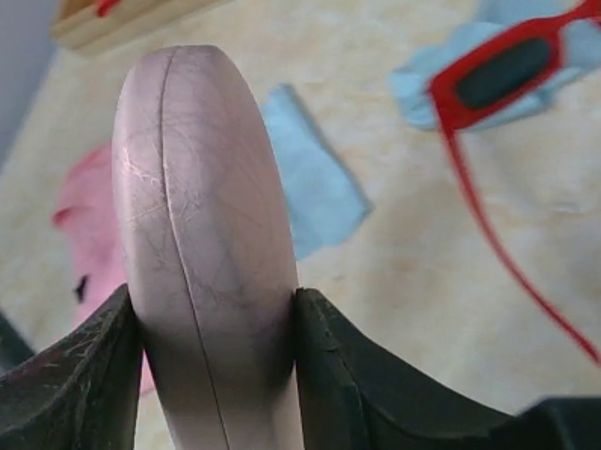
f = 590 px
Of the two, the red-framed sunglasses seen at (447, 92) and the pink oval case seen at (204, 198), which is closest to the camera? The pink oval case.
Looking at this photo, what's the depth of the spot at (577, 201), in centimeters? 29 centimeters.
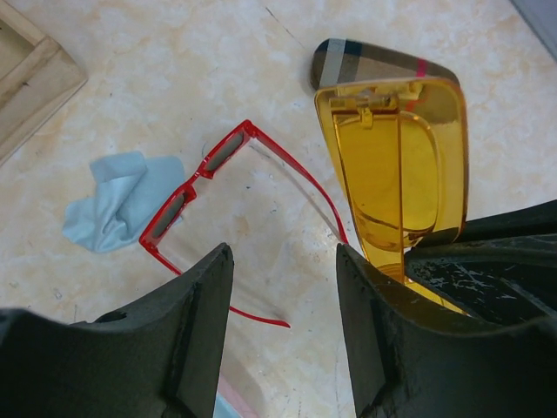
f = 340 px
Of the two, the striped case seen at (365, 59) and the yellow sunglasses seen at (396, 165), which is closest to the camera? The yellow sunglasses.
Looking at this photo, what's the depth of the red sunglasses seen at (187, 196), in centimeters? 31 centimeters.
